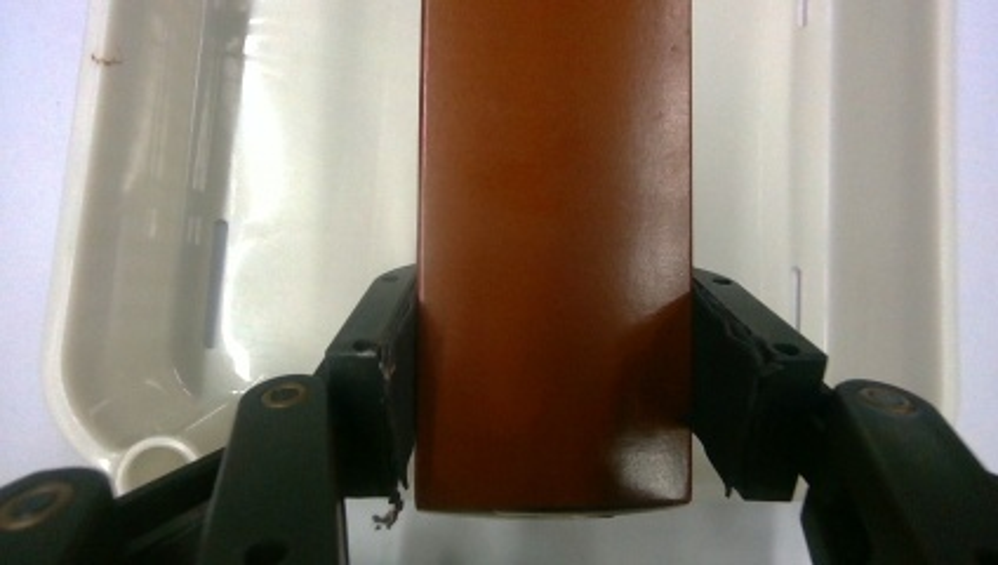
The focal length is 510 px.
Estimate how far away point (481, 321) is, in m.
0.084
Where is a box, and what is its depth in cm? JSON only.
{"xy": [554, 236], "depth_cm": 8.5}
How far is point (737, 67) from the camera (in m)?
0.165
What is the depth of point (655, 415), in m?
0.085
